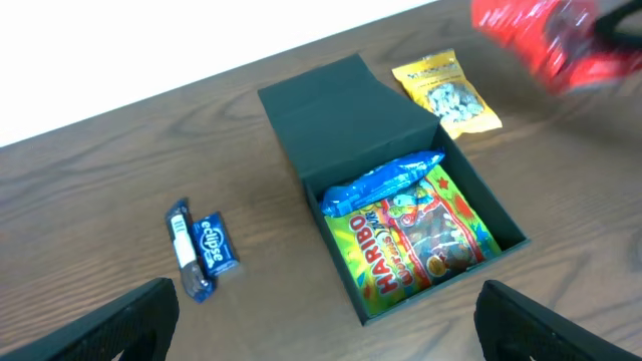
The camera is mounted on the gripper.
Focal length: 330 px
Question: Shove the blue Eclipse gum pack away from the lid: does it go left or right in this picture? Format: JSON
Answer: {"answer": "left"}

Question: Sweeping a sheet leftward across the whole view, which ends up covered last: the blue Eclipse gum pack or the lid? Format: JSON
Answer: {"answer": "the blue Eclipse gum pack"}

